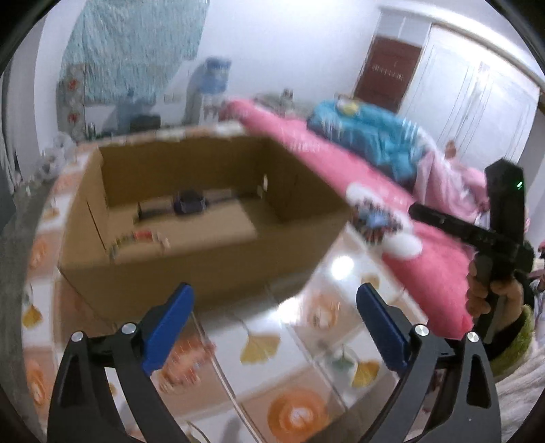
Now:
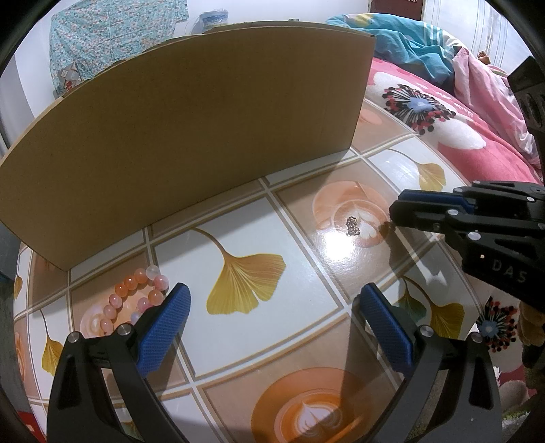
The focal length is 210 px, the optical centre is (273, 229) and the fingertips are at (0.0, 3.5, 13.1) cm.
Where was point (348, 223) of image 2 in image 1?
[313, 317]
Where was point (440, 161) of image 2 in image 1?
[379, 271]
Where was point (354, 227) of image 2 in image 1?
[317, 319]
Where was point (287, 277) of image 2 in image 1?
[282, 346]
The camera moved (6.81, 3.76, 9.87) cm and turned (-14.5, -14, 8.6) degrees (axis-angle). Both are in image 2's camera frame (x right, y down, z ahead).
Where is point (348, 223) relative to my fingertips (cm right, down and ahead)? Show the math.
Match in image 1: (313, 317)
Lens distortion: too large to triangulate
Estimated depth ≈ 13.7 cm
Right of the camera ≈ 5.1 cm
Down from the camera ≈ -0.4 cm
Offset = (right, down, depth) - fingertips = (5.1, -0.4, 13.7) - (0.0, 3.5, 13.1) = (5.1, -3.9, 0.6) cm
Would closing now pinch that exact spot? no
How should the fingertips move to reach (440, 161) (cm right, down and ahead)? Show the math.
Match in image 1: (379, 271)
Lens distortion: too large to triangulate
Estimated depth ≈ 16.6 cm
Right of the camera ≈ 18.3 cm
Down from the camera ≈ -7.5 cm
Offset = (right, down, depth) - fingertips = (18.3, -7.5, 16.6) - (0.0, 3.5, 13.1) = (18.3, -11.0, 3.5) cm
Would closing now pinch that exact spot? no
